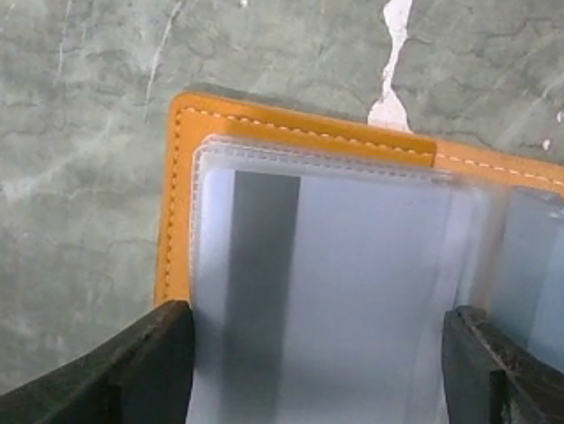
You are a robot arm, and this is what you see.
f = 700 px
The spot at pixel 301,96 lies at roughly 5.8 in from the camera.
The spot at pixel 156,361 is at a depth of 4.8 in.
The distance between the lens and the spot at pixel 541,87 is 5.1 in.
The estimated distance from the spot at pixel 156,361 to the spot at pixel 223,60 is 2.6 in.
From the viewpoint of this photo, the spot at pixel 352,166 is 5.6 in away.
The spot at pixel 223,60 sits 6.0 in from the camera.
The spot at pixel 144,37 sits 6.2 in from the camera.
